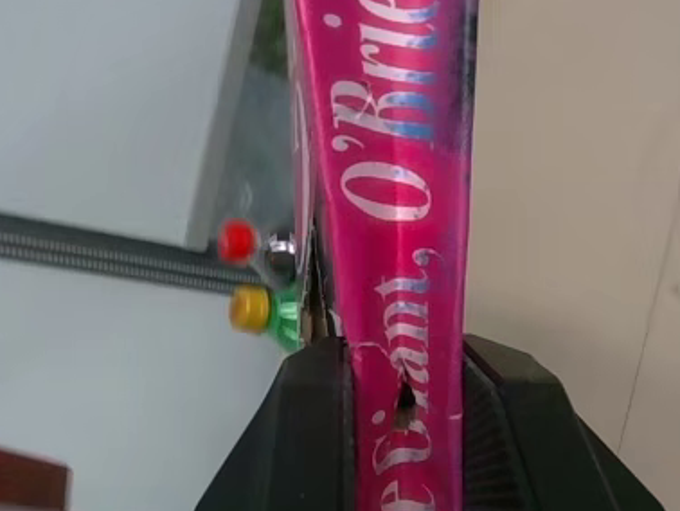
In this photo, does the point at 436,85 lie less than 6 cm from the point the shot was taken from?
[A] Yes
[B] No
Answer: B
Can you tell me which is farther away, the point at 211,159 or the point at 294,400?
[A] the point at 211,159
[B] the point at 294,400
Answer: A
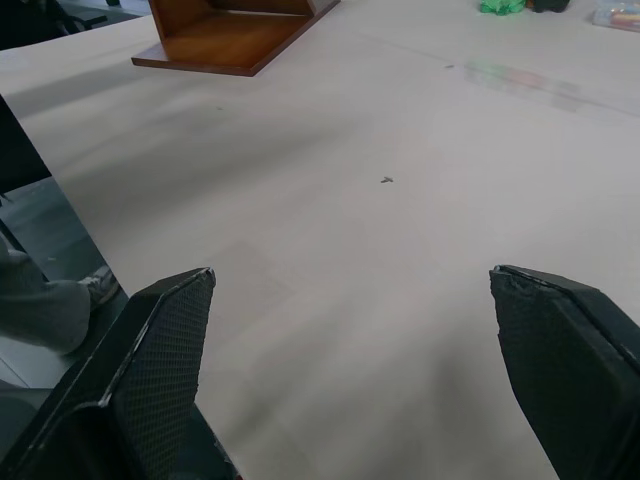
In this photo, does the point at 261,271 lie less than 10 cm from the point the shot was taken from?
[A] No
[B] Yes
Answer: A
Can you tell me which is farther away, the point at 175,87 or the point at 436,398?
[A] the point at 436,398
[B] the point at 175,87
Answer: B
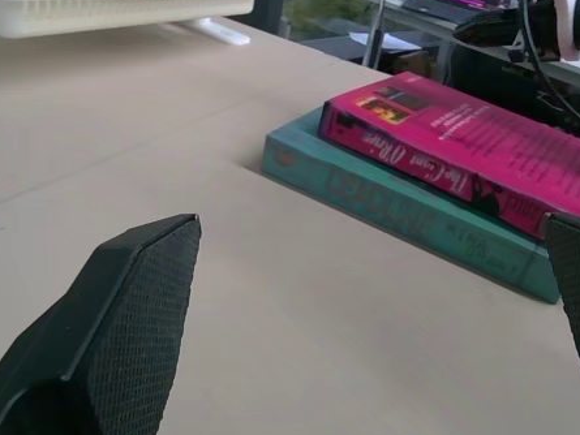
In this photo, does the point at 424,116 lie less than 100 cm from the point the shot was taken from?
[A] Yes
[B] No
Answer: A
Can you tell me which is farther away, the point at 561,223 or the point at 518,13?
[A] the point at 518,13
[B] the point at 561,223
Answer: A
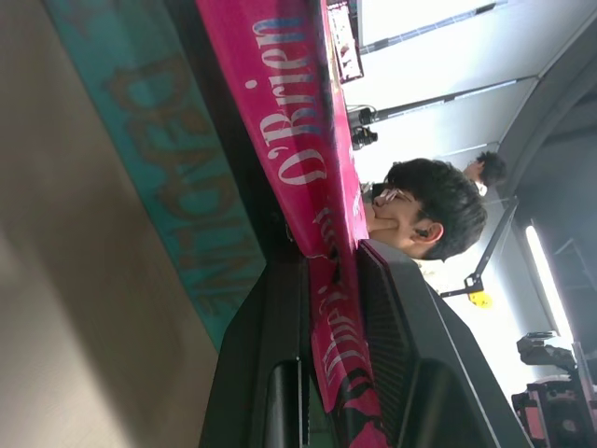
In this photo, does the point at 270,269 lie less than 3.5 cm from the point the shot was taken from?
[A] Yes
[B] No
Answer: B
